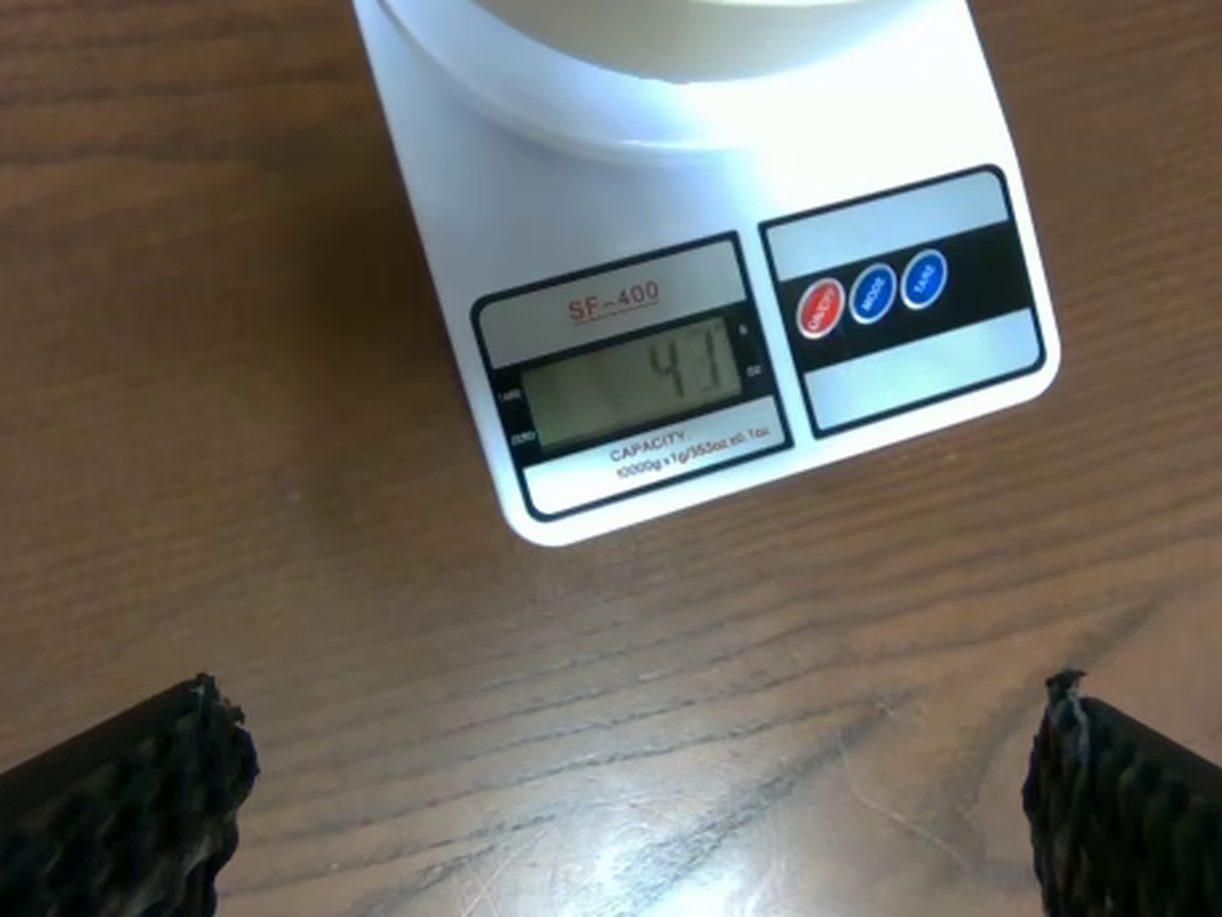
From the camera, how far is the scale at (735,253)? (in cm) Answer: 21.0
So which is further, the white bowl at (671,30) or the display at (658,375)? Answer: display
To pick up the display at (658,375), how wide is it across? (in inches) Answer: 0.8
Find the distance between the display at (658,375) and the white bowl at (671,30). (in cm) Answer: 8.5
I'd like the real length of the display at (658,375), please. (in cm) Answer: 5.1
